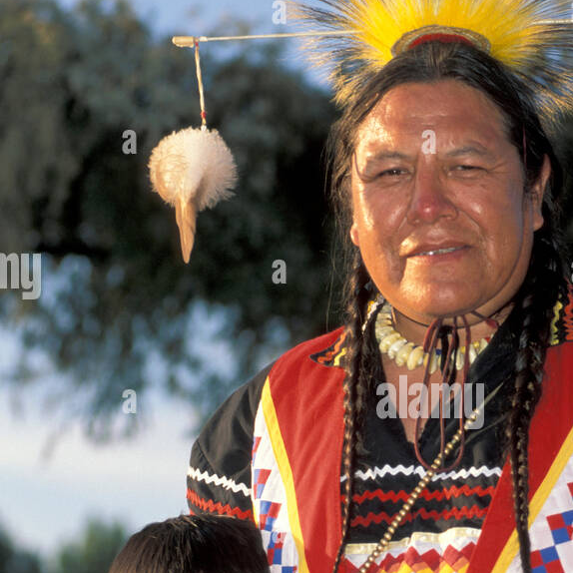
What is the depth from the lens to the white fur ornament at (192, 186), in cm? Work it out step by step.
Opposite edges: (203, 126), (186, 262)
Physical size across the view ~ 24.6 cm
Apparent size = sqrt((203 - 186)**2 + (262 - 126)**2) = 137 px
Focal length ~ 1280 px
Distance = focal length * physical size / apparent size = 1280 * 24.6 / 137 = 229.8 cm
